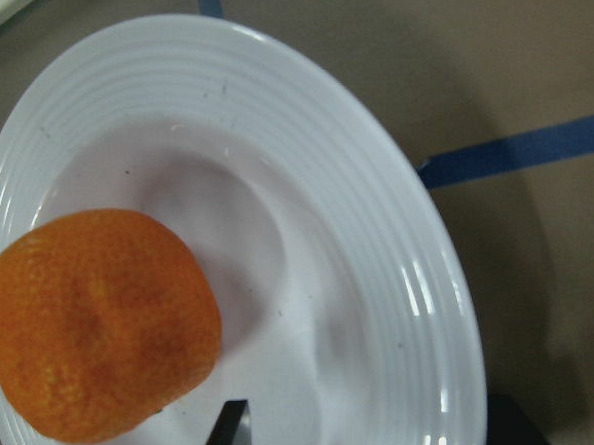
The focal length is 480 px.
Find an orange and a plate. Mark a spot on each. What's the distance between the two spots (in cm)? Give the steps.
Orange: at (109, 318), depth ~ 13.5 cm
Plate: at (189, 120), depth ~ 15.3 cm
Gap across the image ~ 6.3 cm
Depth gap = 15.3 - 13.5 = 1.8 cm
Straight-line distance = sqrt(gap across the image**2 + depth gap**2) = sqrt(6.3**2 + 1.8**2) = 6.6 cm
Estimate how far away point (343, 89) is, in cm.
12.1
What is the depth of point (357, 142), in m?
0.122
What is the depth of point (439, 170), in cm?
14.6
